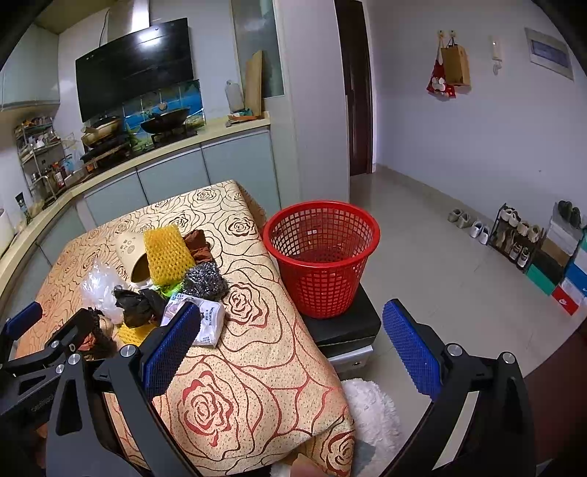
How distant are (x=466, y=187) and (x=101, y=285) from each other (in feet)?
7.12

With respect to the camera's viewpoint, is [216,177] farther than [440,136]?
No

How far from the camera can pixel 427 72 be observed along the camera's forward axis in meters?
1.23

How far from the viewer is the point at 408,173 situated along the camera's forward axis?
6.537 ft

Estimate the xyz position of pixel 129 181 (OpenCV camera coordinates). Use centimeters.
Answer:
(-83.4, -30.5, 91.5)

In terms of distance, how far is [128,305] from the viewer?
0.20 metres

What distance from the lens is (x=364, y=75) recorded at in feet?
5.69

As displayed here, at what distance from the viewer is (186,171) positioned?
1.05 m

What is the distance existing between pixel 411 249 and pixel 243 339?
135.2cm

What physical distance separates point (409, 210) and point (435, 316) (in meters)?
1.02

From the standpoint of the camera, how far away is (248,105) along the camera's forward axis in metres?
1.17

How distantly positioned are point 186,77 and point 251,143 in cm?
74.4

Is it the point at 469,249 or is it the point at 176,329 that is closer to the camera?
the point at 176,329

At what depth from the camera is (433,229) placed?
4.693ft

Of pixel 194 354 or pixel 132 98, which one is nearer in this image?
pixel 194 354

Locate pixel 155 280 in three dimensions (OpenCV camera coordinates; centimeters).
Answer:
(-17.8, 5.1, 25.4)

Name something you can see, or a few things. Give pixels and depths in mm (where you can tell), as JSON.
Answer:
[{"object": "dark stool", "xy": [341, 326], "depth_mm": 432}, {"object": "red basket", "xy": [323, 257]}]

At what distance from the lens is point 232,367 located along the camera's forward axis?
0.668 ft
